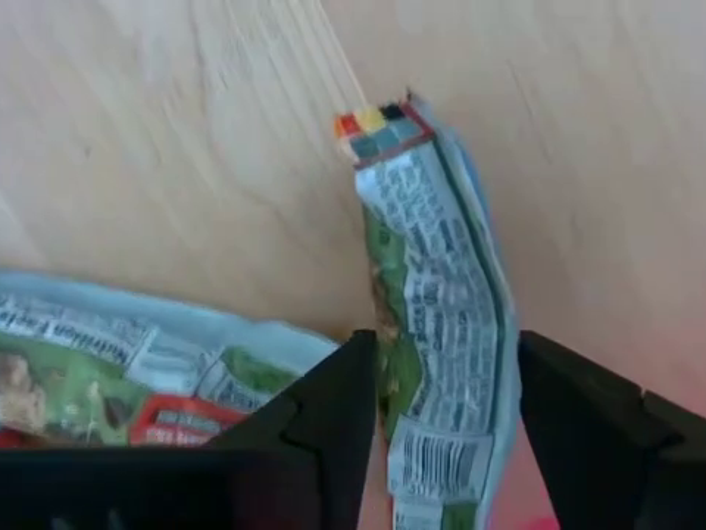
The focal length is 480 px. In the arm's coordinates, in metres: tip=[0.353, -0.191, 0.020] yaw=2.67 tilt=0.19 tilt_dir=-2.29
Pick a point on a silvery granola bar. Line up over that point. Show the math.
Silvery granola bar: at (436, 296)
Where the gripper would land: (446, 348)
Offset right in the image ≈ -0.003 m
Offset up in the image ≈ 0.013 m
Image right, in the arm's axes = (cos(yaw), sin(yaw)) = (cos(2.67), sin(2.67)) = (-0.891, 0.454)
Image up, in the arm's axes = (-sin(yaw), cos(yaw)) = (-0.454, -0.891)
Move = offset right · image right + offset up · image up = -0.003 · (-0.891, 0.454) + 0.013 · (-0.454, -0.891) = (-0.003, -0.013) m
Target = tip + move = (0.353, -0.191) + (-0.003, -0.013) = (0.350, -0.204) m
Distance to move = √((-0.003)² + (-0.013)²) = 0.013 m
Lined up to begin with (within 0.02 m)? 0.013 < 0.02, so yes
